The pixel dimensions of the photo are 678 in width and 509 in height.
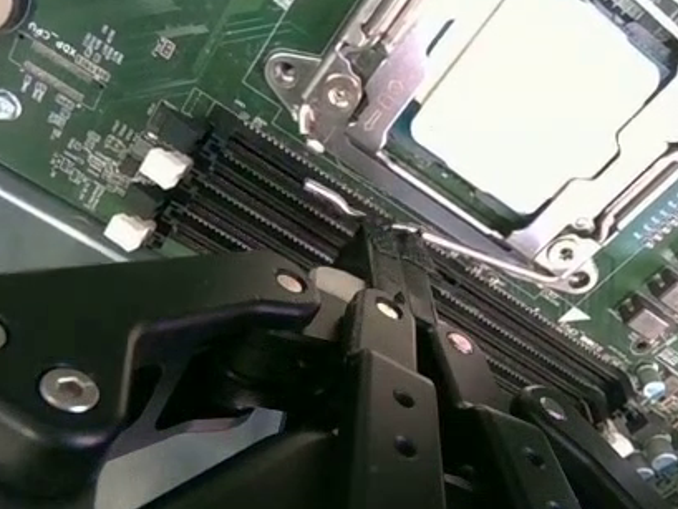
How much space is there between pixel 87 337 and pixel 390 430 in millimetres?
39

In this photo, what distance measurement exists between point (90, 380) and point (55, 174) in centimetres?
11.4

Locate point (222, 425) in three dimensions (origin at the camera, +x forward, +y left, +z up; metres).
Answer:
(0.107, 0.019, -0.028)

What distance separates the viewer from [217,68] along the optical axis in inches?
6.06

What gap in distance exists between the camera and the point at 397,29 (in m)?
0.141

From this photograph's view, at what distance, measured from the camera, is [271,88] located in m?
0.156

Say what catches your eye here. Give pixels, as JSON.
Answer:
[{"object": "thin wire locking lever", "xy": [481, 257]}]

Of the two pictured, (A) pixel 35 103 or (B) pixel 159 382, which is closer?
(B) pixel 159 382

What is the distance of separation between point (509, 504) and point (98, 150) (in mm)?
131

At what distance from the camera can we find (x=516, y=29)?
13.8 cm

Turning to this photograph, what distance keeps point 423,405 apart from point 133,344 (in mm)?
40

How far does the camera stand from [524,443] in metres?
0.093

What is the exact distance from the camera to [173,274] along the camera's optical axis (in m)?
0.098

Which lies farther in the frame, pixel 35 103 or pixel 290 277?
pixel 35 103

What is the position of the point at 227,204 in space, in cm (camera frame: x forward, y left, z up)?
(16.7, 2.8, 1.2)

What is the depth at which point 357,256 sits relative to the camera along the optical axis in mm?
148

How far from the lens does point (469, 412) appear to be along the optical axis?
3.96 inches

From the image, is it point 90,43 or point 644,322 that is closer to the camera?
point 90,43
